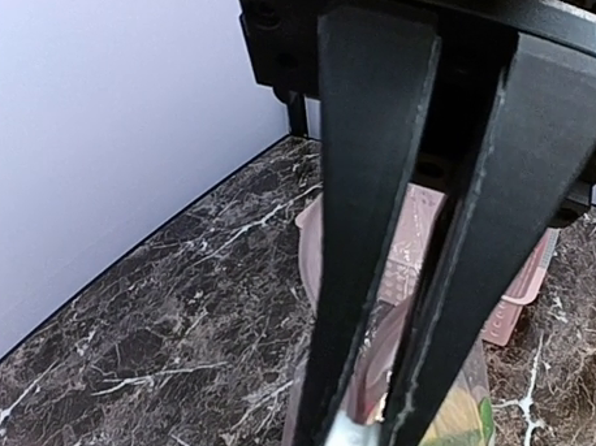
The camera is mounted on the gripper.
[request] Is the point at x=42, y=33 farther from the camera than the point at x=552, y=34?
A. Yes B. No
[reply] A
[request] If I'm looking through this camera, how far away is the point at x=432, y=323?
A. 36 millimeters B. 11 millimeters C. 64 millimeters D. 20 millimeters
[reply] C
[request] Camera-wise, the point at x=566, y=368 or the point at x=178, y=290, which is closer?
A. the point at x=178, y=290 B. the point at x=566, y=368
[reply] B
